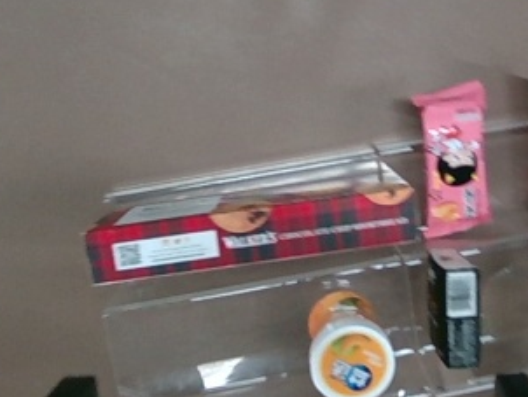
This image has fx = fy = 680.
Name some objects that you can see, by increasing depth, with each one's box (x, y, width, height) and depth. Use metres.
- small black box: [428, 250, 53, 119]; 0.470 m
- red plaid cookie box: [86, 173, 332, 112]; 0.482 m
- pink snack packet: [413, 80, 78, 158]; 0.541 m

